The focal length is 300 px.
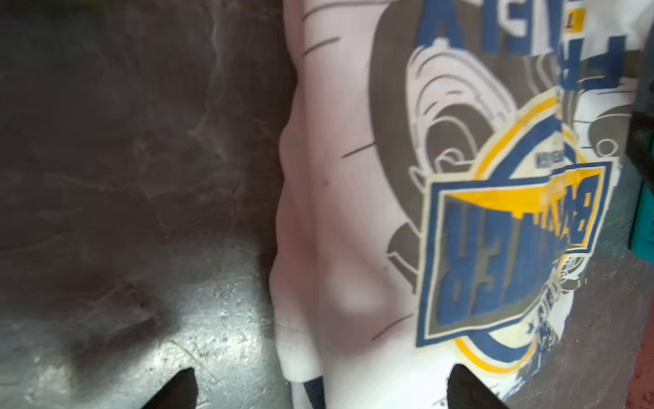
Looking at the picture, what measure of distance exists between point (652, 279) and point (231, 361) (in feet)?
1.96

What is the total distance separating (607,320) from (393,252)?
432 mm

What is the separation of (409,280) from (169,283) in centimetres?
8.5

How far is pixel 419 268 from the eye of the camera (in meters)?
0.10

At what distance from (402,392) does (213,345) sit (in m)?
0.07

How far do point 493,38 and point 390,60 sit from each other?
4.2 cm

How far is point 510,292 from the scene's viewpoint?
0.397 ft

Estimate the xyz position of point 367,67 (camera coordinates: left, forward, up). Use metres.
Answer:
(-0.012, 0.092, 0.039)

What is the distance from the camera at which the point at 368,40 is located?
92 millimetres

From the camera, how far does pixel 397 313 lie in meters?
0.10

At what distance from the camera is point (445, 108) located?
10.0 cm

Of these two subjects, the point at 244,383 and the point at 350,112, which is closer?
the point at 350,112

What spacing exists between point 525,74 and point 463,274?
0.236ft

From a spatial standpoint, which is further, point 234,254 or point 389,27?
point 234,254

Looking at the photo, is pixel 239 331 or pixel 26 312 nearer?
pixel 26 312

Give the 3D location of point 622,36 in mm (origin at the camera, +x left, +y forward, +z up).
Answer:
(-160, 166, 85)

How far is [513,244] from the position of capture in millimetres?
117

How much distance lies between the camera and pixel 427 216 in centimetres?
10.1

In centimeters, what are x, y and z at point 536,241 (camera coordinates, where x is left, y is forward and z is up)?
(-8.5, 12.3, -1.4)

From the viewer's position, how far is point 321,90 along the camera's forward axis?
9.0cm

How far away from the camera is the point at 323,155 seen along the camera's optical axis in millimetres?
93
